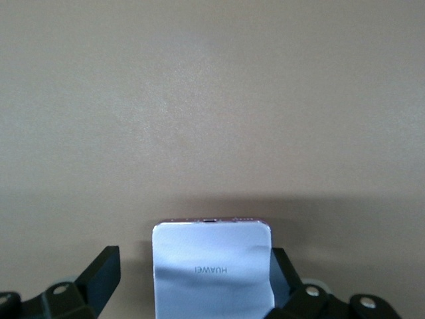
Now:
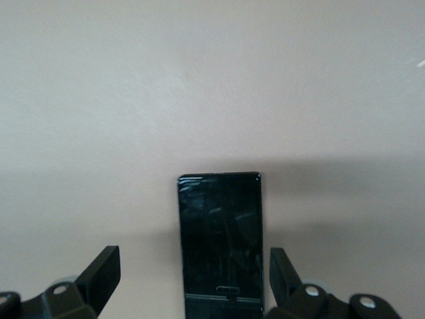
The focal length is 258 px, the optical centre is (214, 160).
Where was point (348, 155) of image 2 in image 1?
[416, 154]
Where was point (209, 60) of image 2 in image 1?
[241, 28]
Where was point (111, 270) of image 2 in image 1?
on the gripper
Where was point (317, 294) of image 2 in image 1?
on the gripper
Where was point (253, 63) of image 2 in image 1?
[296, 34]
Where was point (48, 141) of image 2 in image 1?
[24, 118]
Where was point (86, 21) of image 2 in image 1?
out of view
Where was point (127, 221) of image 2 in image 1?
[116, 229]
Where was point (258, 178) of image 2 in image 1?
moved
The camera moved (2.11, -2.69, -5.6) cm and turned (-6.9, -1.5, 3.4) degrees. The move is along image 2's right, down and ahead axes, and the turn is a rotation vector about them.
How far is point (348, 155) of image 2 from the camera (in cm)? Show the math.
Match in image 1: (416, 154)
Lens distortion: small
Without the rotation = (416, 154) rotated by (6.9, 1.5, -3.4) degrees = (428, 110)
Disparity in x = 428 - 348 = 80 px
Pixels from centre = 428 - 214 = 214 px
Depth = (focal length * move right - pixels from centre * move ahead) / disparity = (258 * 2.11 - 214 * (-5.6)) / 80 = (544.38 - (-1198.4)) / 80 = 1742.78 / 80 = 21.8 cm
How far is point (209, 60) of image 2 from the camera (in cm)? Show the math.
Match in image 1: (241, 28)
Lens distortion: small
Without the rotation = (241, 28) rotated by (6.9, 1.5, -3.4) degrees = (241, -16)
Disparity in y = -16 - 60 = -76 px
Pixels from centre = -16 - 160 = -176 px
Depth = (focal length * move down - pixels from centre * move ahead) / disparity = (258 * (-2.69) - (-176) * (-5.6)) / (-76) = (-694.02 - 985.6) / (-76) = -1679.62 / (-76) = 22.1 cm
